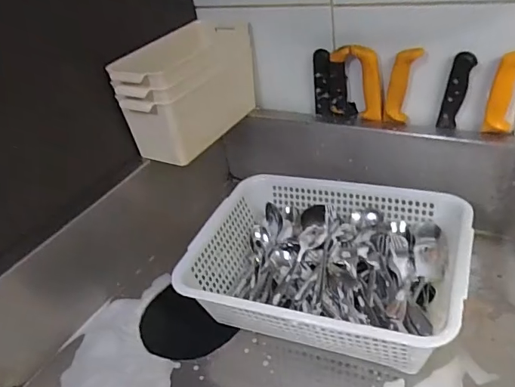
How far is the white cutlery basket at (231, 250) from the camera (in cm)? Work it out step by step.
Endpoints: (188, 245), (463, 319)
Real size ≈ 45.5 cm
Size in the image = √((463 − 188)² + (319 − 245)²) = 285 px
Focal length ≈ 450 px
Depth = focal length × real size ÷ size in the image = 450 × 45.5 ÷ 285 = 71.8 cm
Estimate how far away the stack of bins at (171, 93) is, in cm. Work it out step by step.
Endpoints: (116, 101), (250, 34)
Real size ≈ 28.7 cm
Size in the image = √((250 − 116)² + (101 − 34)²) = 150 px
Depth = focal length × real size ÷ size in the image = 450 × 28.7 ÷ 150 = 86.1 cm
